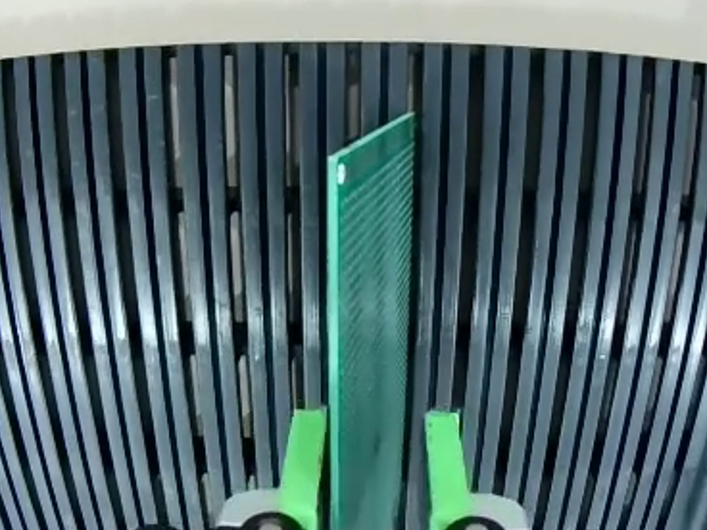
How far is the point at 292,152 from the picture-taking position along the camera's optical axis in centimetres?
17.9

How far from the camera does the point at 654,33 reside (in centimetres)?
18.4

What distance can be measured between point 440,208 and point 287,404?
0.239ft

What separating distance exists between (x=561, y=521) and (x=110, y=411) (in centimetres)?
15.4

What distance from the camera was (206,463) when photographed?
0.21 m

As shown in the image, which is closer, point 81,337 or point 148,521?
point 81,337

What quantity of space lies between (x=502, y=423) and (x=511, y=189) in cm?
7.4

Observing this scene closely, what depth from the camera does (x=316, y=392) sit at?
19.8 cm

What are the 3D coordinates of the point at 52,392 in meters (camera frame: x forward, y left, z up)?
(0.205, 0.097, -0.041)

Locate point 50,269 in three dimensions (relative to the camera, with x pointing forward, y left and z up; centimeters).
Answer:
(18.9, 8.9, -0.1)

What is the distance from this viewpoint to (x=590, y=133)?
17.6cm

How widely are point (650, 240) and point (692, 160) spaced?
0.03 metres

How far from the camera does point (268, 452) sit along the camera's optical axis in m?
0.20

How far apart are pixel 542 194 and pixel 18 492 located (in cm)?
20.0

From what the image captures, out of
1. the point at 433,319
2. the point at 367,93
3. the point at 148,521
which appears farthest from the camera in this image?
the point at 148,521

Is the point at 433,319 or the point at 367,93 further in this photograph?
the point at 433,319

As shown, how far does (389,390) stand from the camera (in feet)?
0.57

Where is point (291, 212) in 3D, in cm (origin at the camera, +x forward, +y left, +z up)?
(18.6, 1.7, 1.4)

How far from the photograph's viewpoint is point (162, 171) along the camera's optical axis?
17.8 centimetres

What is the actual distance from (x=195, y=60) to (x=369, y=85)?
4.5cm

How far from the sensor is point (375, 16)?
184 millimetres

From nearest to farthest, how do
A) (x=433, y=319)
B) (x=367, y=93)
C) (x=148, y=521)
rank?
(x=367, y=93) < (x=433, y=319) < (x=148, y=521)

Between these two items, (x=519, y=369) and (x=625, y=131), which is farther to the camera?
(x=519, y=369)
